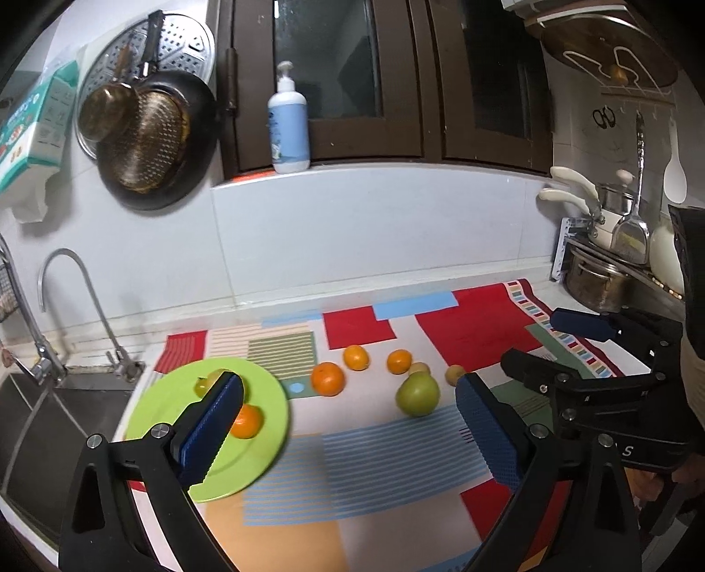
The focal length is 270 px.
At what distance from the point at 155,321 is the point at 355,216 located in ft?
1.354

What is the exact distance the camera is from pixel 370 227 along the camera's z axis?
1.417 ft

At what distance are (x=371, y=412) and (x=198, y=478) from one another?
25.0 cm

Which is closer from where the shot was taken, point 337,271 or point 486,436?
point 486,436

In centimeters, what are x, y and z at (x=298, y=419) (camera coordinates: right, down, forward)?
(-5.8, 13.8, 28.4)

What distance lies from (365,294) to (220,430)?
0.396m

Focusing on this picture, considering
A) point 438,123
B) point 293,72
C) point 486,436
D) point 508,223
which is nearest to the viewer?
point 486,436

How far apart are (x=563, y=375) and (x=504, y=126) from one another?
596 millimetres

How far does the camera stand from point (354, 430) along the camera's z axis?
27.1cm

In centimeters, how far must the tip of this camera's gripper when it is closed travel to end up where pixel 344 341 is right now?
28.1

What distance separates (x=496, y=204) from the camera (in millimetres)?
452

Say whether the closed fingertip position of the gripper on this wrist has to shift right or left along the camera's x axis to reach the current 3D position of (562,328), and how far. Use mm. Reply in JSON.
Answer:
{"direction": "right", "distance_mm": 161}

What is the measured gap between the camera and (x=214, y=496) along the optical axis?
0.177 m

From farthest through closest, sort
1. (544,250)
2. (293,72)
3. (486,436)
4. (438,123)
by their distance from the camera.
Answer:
(544,250)
(438,123)
(293,72)
(486,436)

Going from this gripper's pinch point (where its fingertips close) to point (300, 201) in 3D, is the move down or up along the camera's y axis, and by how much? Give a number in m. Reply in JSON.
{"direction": "up", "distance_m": 0.184}

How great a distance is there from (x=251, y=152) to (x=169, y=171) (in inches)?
6.06

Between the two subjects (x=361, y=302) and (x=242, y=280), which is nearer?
(x=242, y=280)

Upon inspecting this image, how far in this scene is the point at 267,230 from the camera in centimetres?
40.1

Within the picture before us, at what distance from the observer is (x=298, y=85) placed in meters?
0.360

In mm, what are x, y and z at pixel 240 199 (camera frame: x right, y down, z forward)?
(-165, -151, 368)

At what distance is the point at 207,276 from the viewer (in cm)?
41.2

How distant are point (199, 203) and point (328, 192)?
7.97 inches

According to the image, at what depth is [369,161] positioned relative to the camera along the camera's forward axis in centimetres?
44.0

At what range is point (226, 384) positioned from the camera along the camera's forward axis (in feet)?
0.319

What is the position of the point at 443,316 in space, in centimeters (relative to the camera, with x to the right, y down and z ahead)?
(16.0, 2.9, 44.5)

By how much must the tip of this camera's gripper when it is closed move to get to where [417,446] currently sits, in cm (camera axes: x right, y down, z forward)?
(7.0, 11.8, 11.3)

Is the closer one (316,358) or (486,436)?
(486,436)
